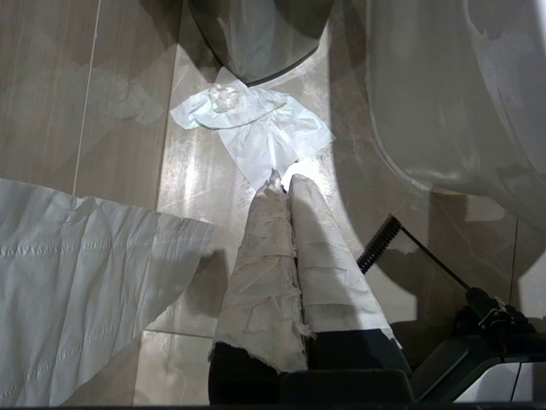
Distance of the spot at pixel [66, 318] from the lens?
about 16.5 centimeters
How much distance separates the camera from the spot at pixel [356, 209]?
about 64.7 centimeters
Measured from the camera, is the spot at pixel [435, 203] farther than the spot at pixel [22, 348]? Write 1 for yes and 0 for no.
1
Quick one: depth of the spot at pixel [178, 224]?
about 35.0 centimeters
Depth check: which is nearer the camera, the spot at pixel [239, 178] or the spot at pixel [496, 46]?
the spot at pixel [496, 46]
